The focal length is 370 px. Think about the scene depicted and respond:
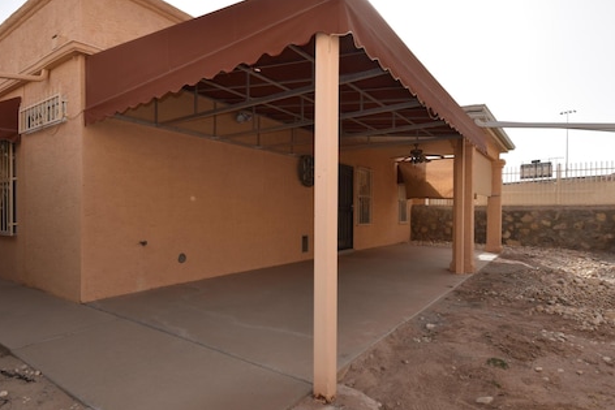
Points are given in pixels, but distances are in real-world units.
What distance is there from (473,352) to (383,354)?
0.86m

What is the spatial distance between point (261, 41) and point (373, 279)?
4.94 metres

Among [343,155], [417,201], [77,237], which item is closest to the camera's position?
[77,237]

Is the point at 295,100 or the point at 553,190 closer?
the point at 295,100

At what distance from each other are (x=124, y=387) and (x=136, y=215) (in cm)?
309

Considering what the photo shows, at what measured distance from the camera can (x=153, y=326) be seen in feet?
12.5

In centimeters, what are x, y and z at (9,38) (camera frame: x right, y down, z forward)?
(-501, -280, 603)

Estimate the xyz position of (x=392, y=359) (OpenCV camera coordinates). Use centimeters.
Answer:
(73, 135, 327)

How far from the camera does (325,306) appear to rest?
2.53 m

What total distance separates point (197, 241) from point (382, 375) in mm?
4019

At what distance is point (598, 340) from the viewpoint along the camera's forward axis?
3986 millimetres

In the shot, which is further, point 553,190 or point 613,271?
point 553,190

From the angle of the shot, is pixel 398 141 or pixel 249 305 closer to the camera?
pixel 249 305

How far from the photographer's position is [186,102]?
5954 millimetres

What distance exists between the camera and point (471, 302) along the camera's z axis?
17.6ft

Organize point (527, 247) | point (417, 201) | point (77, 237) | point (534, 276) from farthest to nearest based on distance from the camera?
point (417, 201) → point (527, 247) → point (534, 276) → point (77, 237)

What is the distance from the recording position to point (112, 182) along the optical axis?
4878 millimetres

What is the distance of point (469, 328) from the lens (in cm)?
414

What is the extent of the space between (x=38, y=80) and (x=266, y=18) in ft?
13.9

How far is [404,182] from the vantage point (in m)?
13.0

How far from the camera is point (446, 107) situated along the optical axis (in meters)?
4.61

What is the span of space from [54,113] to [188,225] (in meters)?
2.43

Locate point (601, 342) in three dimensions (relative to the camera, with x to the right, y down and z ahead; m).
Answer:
(2.90, 1.38, 3.90)
